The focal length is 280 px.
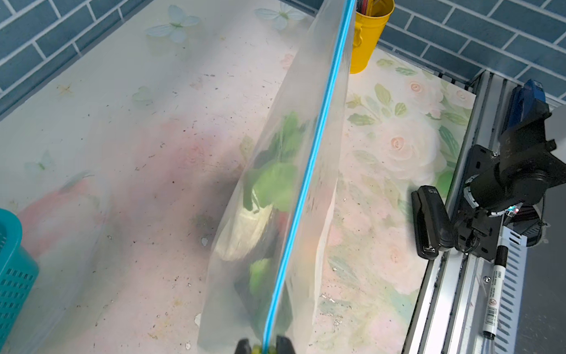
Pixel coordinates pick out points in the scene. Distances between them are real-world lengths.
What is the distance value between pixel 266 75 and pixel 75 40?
381 millimetres

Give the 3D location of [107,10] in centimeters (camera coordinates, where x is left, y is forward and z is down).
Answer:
(36.8, 56.3, -32.1)

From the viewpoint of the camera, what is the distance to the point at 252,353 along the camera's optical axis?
8.0 cm

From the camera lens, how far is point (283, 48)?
0.604 meters

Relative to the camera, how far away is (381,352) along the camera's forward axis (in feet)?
1.212

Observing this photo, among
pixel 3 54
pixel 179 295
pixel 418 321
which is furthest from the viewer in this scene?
pixel 3 54

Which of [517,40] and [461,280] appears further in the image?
[517,40]

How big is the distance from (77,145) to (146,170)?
127 mm

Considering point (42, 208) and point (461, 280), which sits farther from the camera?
point (461, 280)

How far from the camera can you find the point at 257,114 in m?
0.515

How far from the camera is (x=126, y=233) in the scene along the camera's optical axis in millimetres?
384

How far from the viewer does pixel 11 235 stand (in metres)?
0.269

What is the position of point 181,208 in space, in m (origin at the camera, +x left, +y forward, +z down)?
(0.158, 0.414, 0.047)

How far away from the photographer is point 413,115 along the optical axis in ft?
1.868

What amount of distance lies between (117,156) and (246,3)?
445 mm

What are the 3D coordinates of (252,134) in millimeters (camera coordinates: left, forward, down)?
(59, 493, -68)

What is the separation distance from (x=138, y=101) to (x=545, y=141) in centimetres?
60.1

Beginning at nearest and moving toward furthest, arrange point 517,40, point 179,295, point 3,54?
point 179,295 < point 3,54 < point 517,40

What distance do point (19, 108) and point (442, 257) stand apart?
29.14 inches

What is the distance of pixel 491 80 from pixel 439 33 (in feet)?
0.487

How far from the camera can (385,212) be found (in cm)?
46.2

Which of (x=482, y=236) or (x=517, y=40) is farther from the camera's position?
(x=517, y=40)

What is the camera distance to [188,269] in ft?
1.234
